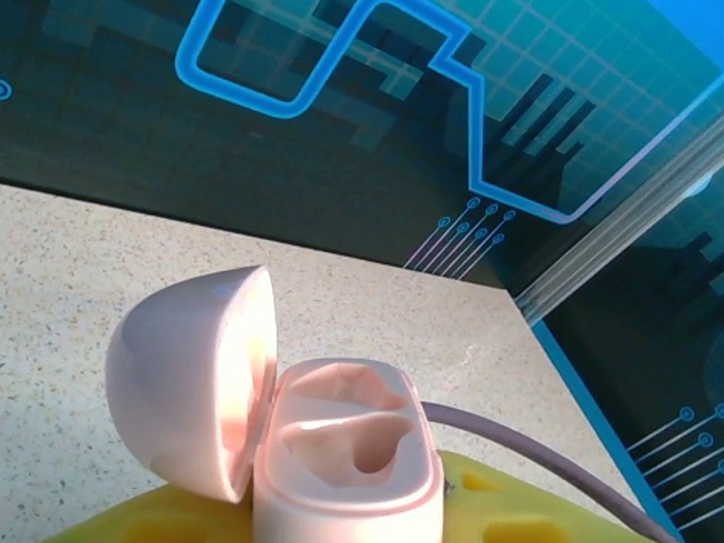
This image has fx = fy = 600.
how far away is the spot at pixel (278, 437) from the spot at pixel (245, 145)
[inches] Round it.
20
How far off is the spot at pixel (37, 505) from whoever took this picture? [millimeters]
345
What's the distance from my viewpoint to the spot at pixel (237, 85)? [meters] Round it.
0.51
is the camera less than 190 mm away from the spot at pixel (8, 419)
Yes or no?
no
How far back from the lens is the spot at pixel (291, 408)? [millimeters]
82
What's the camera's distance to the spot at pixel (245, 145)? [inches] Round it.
22
